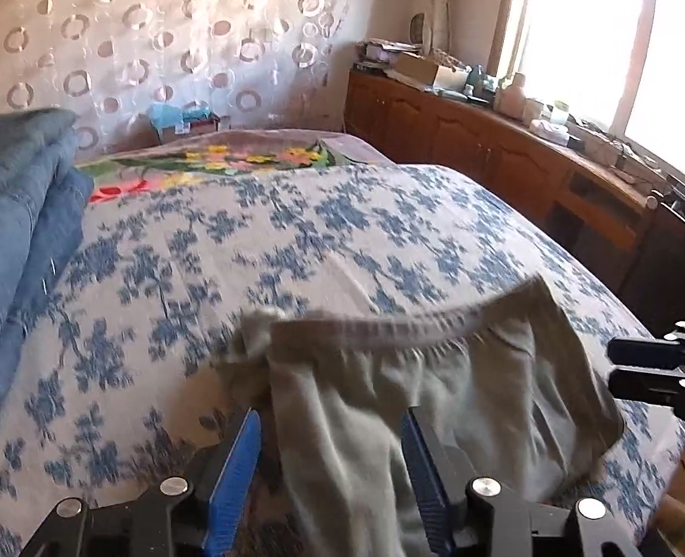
1. Between the spot at (629, 170) and the spot at (294, 293), which is at greater depth?
The spot at (629, 170).
2. Between the spot at (297, 165) and the spot at (576, 248), which is at greater depth?
The spot at (576, 248).
3. Between the spot at (466, 101) and the spot at (430, 201), which is at greater depth?
The spot at (466, 101).
